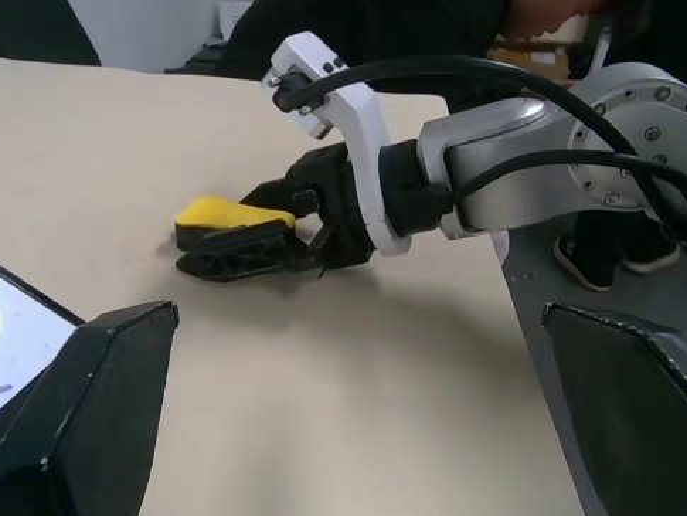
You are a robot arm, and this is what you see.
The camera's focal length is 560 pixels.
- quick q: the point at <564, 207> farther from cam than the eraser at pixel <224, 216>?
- no
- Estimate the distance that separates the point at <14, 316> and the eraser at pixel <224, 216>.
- 14 cm
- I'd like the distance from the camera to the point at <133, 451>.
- 8 cm
